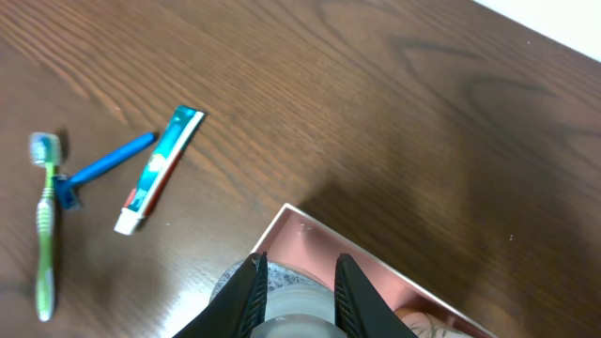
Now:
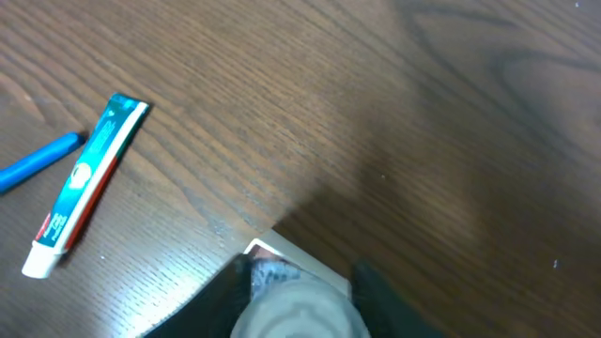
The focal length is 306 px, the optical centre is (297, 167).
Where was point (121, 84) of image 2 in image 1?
[184, 98]
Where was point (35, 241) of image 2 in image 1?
[124, 208]
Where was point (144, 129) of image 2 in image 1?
[200, 131]
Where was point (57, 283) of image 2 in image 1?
[135, 241]
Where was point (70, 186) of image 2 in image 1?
[149, 169]
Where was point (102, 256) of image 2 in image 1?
[168, 223]
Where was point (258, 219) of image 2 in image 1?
[284, 199]
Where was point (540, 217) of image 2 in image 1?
[500, 202]
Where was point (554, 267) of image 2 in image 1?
[510, 239]
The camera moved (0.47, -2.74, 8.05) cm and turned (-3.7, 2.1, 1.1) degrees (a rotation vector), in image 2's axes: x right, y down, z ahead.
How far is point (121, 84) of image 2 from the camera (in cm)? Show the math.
Match in image 1: (184, 98)
Lens distortion: small
Without the rotation = (184, 98) rotated by (3.7, -2.1, -1.1) degrees = (167, 78)
Disparity in x = 167 - 121 = 46 px
Pixels from centre = 167 - 297 = -130 px
Depth = (focal length * move right - pixels from centre * move ahead) / disparity = (306 * 0.47 - (-130) * 8.05) / 46 = (143.82 - (-1046.5)) / 46 = 1190.32 / 46 = 25.9 cm
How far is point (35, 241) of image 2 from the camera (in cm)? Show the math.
Match in image 1: (124, 208)
Lens distortion: small
Without the rotation = (124, 208) rotated by (3.7, -2.1, -1.1) degrees = (111, 192)
Disparity in x = 111 - 35 = 76 px
Pixels from centre = 111 - 297 = -186 px
Depth = (focal length * move right - pixels from centre * move ahead) / disparity = (306 * 0.47 - (-186) * 8.05) / 76 = (143.82 - (-1497.3)) / 76 = 1641.12 / 76 = 21.6 cm
